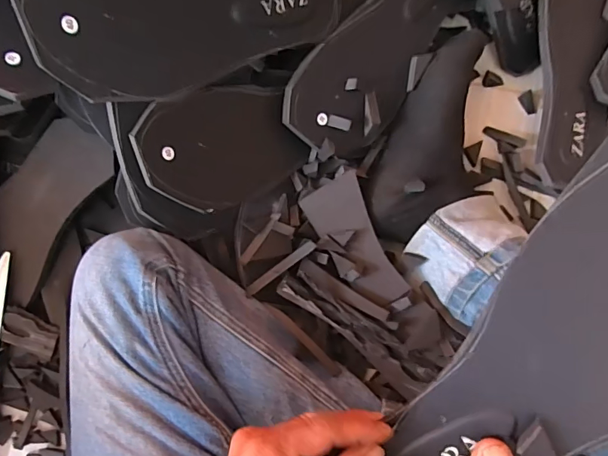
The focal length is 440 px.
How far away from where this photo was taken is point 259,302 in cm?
42.6

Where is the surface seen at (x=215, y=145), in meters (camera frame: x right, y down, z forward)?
(-0.081, -0.073, 0.400)

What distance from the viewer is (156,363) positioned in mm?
336

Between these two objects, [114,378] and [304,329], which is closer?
[114,378]

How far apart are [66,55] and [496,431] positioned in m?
0.369

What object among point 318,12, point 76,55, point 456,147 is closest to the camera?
point 76,55

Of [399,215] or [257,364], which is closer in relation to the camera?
[257,364]

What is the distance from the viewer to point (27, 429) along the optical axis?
17.09 inches

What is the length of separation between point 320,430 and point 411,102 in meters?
0.350

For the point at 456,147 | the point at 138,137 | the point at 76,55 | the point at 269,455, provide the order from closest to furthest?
the point at 269,455 → the point at 76,55 → the point at 138,137 → the point at 456,147

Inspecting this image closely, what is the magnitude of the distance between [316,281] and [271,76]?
0.207 m

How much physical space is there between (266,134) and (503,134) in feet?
0.857

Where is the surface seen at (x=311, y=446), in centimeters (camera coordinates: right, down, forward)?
(0.4, 11.9, 23.1)

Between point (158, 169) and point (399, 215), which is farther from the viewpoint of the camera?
point (399, 215)

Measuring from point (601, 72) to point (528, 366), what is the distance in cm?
38.8

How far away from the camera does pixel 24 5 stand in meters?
0.292

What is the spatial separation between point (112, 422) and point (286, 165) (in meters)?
0.279

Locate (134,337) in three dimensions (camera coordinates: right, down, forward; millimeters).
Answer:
(-135, 88, 333)

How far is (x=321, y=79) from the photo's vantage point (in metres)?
0.432

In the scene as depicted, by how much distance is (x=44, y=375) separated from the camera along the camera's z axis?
0.441 metres

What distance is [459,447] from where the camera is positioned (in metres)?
0.248

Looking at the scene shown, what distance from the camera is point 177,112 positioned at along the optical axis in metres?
0.370

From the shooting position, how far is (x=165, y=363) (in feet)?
1.111
